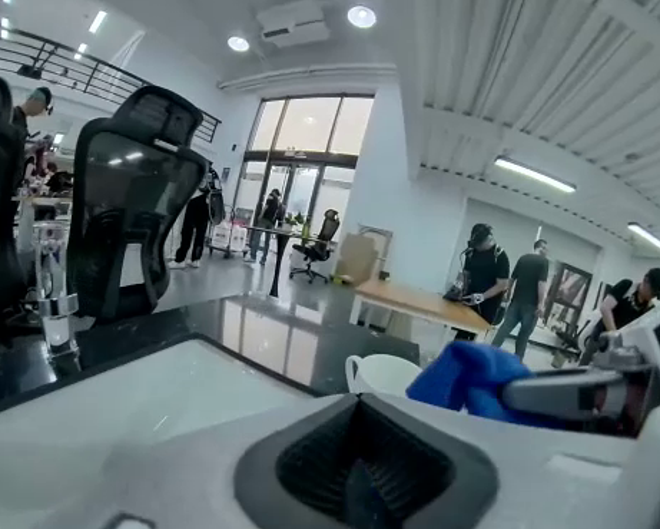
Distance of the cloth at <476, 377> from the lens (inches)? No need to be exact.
It's 5 inches away.
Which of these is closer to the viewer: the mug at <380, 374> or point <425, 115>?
The mug at <380, 374> sits closer.
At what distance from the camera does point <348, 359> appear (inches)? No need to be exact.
Roughly 10 inches from the viewpoint.
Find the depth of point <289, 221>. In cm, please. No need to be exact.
That's 221 centimetres.
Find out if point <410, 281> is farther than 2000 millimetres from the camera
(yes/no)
yes
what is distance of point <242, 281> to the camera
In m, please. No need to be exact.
Its depth is about 3.16 metres.
